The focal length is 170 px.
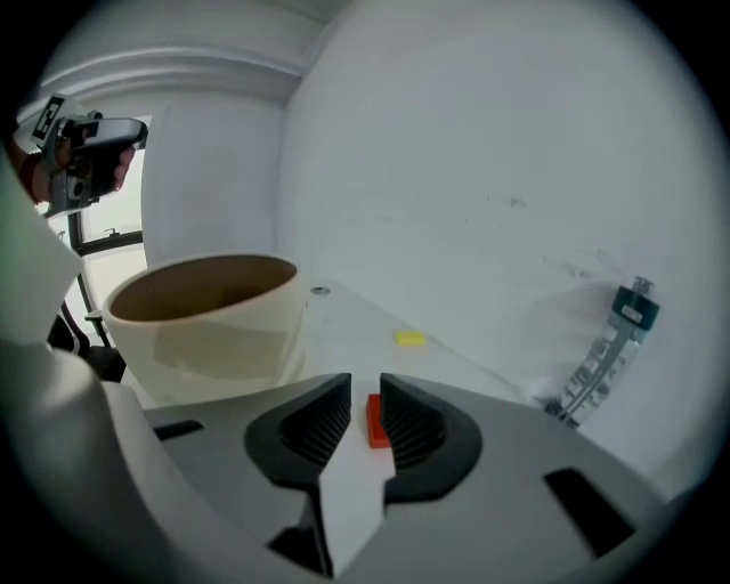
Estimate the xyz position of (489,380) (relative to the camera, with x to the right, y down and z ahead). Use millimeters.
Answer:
(233, 171, 260)

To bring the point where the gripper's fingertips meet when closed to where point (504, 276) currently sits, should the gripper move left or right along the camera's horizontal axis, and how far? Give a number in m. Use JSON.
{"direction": "right", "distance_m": 0.241}

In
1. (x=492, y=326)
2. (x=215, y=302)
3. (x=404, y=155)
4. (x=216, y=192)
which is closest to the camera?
(x=215, y=302)

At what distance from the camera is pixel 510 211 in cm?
21.8

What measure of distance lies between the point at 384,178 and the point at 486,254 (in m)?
0.309

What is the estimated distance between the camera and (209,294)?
7.36 inches

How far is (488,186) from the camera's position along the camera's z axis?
0.766ft

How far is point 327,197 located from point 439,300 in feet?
1.808

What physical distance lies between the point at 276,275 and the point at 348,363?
194mm

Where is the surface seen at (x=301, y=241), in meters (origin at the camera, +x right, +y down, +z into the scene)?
(-0.336, -0.255, 0.856)

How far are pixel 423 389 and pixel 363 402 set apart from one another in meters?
0.180

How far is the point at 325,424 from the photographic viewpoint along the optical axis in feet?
0.256

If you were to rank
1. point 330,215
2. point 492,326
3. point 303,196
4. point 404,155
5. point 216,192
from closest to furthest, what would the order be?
point 492,326 < point 404,155 < point 330,215 < point 303,196 < point 216,192

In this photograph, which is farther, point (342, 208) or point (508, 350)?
point (342, 208)

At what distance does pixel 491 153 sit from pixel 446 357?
0.395 metres

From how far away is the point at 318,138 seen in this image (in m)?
0.606

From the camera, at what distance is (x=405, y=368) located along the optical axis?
0.288 m

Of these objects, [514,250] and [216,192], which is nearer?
[514,250]

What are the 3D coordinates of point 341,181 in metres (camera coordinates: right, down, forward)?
(-0.083, -0.370, 0.532)

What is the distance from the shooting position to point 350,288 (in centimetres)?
58.1

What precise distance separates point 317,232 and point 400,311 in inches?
19.86

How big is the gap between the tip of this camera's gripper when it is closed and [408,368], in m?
0.221

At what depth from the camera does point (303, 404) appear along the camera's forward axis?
0.220ft

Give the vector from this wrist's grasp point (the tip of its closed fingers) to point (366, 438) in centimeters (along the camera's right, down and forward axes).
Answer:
(0.8, 13.2, 6.7)

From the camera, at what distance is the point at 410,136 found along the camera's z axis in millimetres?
318

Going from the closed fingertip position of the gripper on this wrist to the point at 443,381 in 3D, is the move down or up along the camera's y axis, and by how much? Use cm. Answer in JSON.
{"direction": "down", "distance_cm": 10.7}
